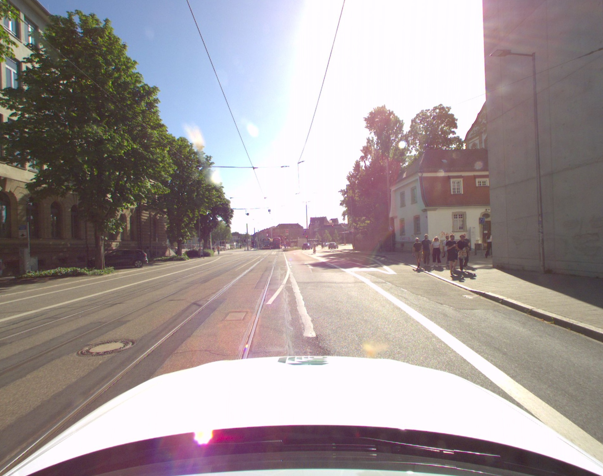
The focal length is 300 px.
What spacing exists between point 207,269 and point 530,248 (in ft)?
56.6

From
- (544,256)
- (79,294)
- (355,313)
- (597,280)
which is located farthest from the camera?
(544,256)

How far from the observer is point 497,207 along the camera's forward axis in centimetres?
1465

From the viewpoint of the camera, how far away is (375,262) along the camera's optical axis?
22.5 metres

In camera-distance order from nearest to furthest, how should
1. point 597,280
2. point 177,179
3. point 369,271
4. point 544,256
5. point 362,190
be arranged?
point 597,280
point 544,256
point 369,271
point 177,179
point 362,190

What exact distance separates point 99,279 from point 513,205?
845 inches

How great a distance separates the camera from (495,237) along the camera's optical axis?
14.8 meters

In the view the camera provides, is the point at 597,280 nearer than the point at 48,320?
No

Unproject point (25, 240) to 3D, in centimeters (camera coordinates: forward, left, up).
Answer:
(2067, 1897, -17)

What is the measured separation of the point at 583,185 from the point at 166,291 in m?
14.8

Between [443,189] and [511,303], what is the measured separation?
981 inches

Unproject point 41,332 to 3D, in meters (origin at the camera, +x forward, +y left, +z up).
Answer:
(5.78, 5.01, -1.80)

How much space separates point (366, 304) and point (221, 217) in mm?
44831

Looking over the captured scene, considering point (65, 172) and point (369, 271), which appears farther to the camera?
point (65, 172)

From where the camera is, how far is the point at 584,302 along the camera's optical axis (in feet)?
22.4

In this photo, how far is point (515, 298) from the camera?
780 centimetres

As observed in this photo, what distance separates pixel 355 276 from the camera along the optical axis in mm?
13461

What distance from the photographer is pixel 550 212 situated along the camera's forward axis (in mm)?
11771

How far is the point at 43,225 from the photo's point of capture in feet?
73.5

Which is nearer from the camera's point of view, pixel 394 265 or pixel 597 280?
pixel 597 280

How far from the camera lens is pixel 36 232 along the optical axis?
2212 centimetres

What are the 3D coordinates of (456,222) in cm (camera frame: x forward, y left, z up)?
(2986, -1508, 143)

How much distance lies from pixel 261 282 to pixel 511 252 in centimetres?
1129
